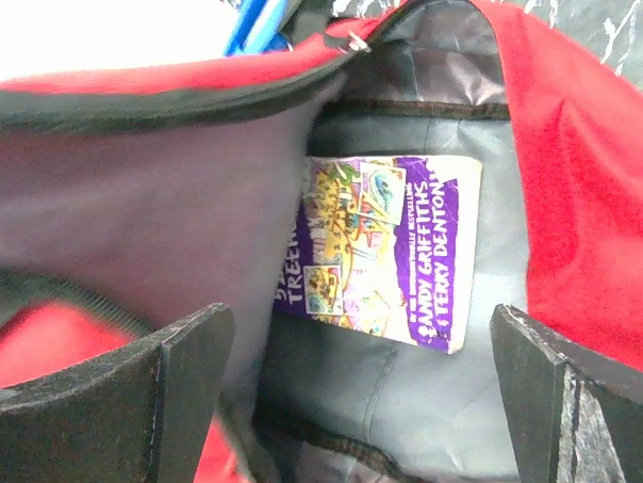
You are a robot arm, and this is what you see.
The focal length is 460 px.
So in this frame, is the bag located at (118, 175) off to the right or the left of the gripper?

Left.

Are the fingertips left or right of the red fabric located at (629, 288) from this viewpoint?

Left.

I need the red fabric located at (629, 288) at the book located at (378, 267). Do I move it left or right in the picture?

Left.

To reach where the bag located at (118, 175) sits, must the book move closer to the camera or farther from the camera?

Closer.

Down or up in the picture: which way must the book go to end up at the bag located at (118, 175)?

Up.

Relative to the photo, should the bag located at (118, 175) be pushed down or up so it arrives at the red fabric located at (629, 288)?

Down.

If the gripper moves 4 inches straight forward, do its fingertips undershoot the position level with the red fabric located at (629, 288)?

No.

